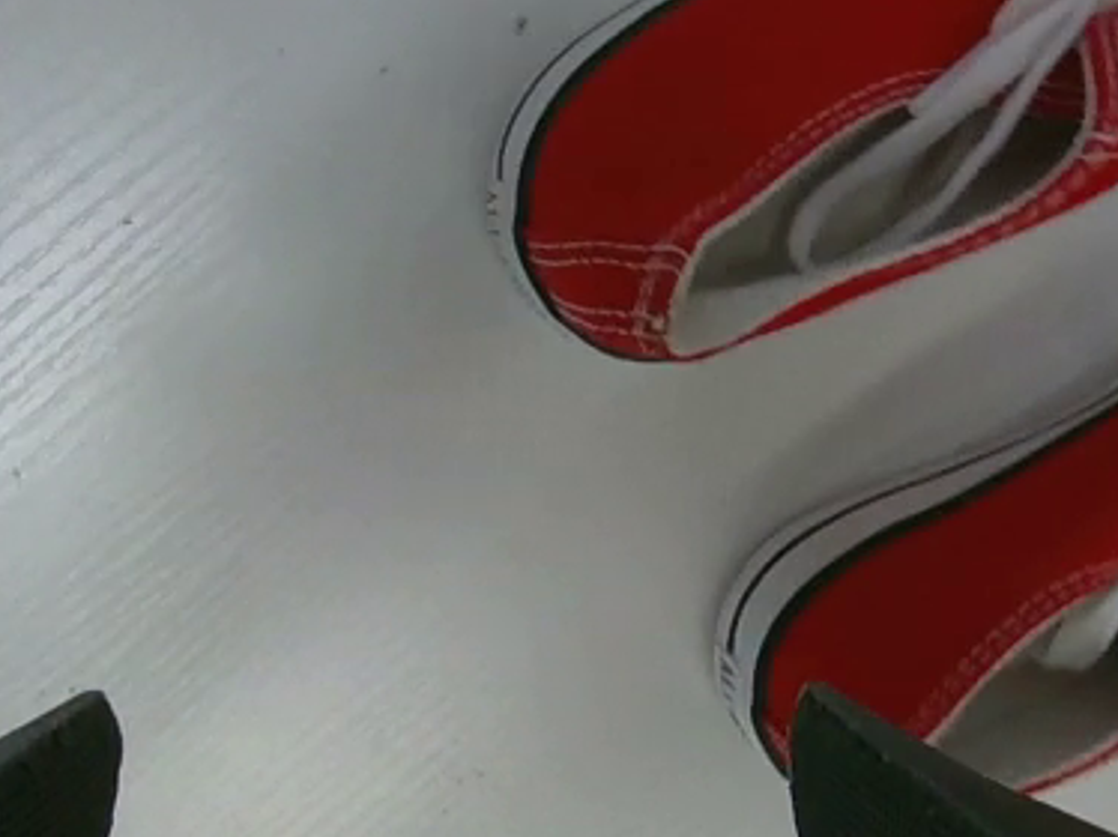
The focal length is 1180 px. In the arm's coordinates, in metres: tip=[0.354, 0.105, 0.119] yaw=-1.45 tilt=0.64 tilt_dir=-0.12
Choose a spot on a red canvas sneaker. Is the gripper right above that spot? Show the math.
Red canvas sneaker: at (981, 37)
Spot straight below the gripper: (361, 527)
Error right in the picture ≈ 0.103 m
Error up in the picture ≈ 0.093 m
Picture right, in the arm's axes = (cos(yaw), sin(yaw)) = (cos(-1.45), sin(-1.45)) = (0.121, -0.993)
Picture up, in the arm's axes = (-sin(yaw), cos(yaw)) = (0.993, 0.121)
Move = error right × picture right + error up × picture up = 0.103 × (0.121, -0.993) + 0.093 × (0.993, 0.121) = (0.105, -0.091) m
Goal = tip + move = (0.354, 0.105) + (0.105, -0.091) = (0.459, 0.014) m
Distance to move = √(0.105² + (-0.091)²) = 0.139 m
Lined up (within 0.02 m)? 0.139 ≥ 0.02, so no
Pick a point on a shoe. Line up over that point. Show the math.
Shoe: at (1041, 599)
Spot straight below the gripper: (361, 527)
Error right in the picture ≈ 0.121 m
Error up in the picture ≈ -0.006 m
Picture right, in the arm's axes = (cos(yaw), sin(yaw)) = (cos(-1.45), sin(-1.45)) = (0.121, -0.993)
Picture up, in the arm's axes = (-sin(yaw), cos(yaw)) = (0.993, 0.121)
Move = error right × picture right + error up × picture up = 0.121 × (0.121, -0.993) + (-0.006) × (0.993, 0.121) = (0.009, -0.121) m
Goal = tip + move = (0.354, 0.105) + (0.009, -0.121) = (0.363, -0.016) m
Distance to move = √(0.009² + (-0.121)²) = 0.121 m
Lined up to begin with (within 0.02 m)? 0.121 ≥ 0.02, so no
